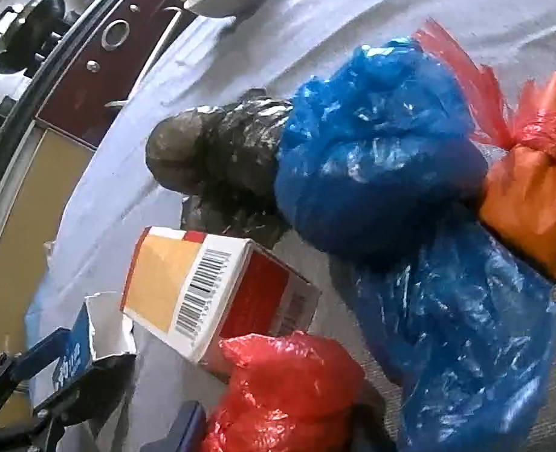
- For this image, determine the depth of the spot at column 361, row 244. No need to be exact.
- 0.11 meters
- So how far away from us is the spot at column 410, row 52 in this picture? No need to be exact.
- 0.10 meters
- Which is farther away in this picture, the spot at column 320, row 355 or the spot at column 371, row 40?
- The spot at column 371, row 40
